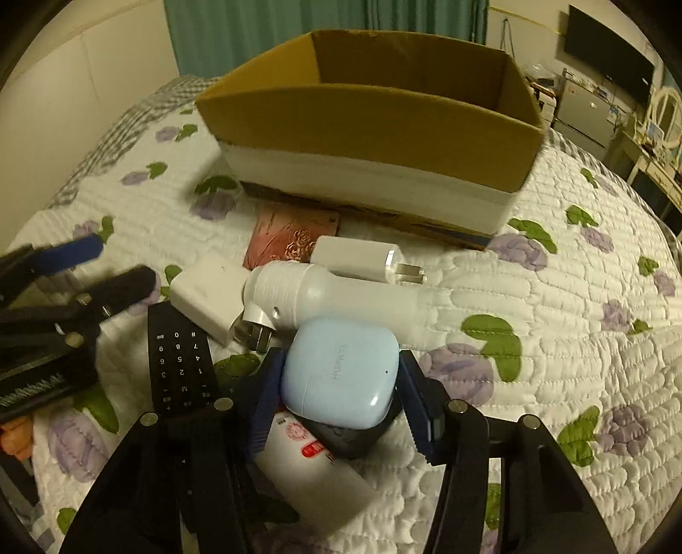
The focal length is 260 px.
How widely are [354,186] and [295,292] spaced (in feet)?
0.245

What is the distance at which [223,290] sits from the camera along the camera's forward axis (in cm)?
15.3

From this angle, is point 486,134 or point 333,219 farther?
point 333,219

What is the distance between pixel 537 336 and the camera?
131 millimetres

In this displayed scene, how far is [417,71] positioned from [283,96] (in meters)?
0.193

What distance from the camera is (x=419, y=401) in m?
0.081

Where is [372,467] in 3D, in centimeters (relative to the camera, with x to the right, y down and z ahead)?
(1.7, 9.5, 11.3)

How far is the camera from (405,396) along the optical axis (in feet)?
0.311

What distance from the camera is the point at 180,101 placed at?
0.336 meters

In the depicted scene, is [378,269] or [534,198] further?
[534,198]

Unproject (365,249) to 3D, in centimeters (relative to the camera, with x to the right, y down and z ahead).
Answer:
(1.4, -2.1, 15.1)

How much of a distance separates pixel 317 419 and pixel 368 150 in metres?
0.132

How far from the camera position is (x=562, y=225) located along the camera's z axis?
6.82 inches

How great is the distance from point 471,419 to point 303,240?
0.534 feet

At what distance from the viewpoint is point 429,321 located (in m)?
0.150

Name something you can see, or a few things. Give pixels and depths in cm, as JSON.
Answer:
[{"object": "white tube", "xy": [315, 464], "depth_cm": 9.7}, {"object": "light blue earbud case", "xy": [341, 370], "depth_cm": 10.2}, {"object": "white bottle", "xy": [336, 294], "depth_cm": 14.0}, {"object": "pink card", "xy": [290, 238], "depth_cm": 19.6}, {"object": "open cardboard box", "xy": [375, 128], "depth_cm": 11.2}, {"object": "black remote", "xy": [179, 362], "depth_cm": 13.0}]

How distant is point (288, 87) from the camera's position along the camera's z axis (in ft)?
0.346

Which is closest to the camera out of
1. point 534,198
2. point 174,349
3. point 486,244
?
point 174,349
